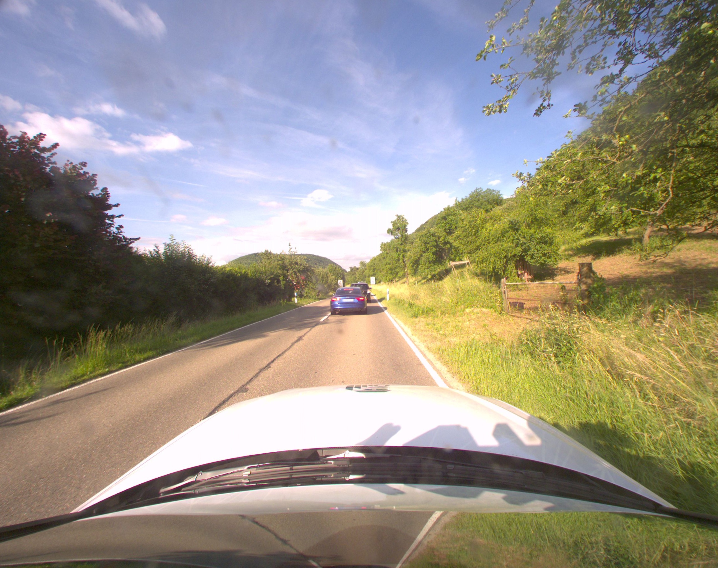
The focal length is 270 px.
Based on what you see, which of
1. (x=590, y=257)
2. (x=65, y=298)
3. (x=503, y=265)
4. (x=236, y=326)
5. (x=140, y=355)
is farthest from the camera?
(x=590, y=257)

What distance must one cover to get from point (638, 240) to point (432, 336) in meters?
21.5

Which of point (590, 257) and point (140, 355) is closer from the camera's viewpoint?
point (140, 355)

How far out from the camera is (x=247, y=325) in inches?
433

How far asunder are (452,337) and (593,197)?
504 centimetres

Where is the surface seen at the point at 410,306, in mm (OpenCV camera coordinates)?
(2468, 1243, 14134)

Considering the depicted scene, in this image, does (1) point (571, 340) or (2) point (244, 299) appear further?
(2) point (244, 299)

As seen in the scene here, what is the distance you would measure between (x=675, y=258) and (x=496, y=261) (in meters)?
8.57

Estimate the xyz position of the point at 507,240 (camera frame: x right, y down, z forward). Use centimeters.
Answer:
(822, -240, 1539)

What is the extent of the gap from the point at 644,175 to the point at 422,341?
5150mm

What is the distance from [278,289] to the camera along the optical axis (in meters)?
25.1

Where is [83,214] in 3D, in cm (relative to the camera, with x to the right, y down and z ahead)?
(-835, -199, 800)

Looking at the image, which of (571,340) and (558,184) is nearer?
(558,184)

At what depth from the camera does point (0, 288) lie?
6.54 meters

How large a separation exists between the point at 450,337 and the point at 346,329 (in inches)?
130

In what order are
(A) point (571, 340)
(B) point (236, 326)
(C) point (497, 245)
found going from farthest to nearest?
(C) point (497, 245) > (B) point (236, 326) > (A) point (571, 340)

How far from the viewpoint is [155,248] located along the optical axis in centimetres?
1300

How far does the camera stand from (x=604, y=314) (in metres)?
5.37

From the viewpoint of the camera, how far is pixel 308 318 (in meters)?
12.5

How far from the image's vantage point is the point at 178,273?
13030 mm

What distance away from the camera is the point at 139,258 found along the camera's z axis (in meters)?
11.8

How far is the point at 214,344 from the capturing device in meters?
7.46

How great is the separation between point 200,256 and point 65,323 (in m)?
7.35
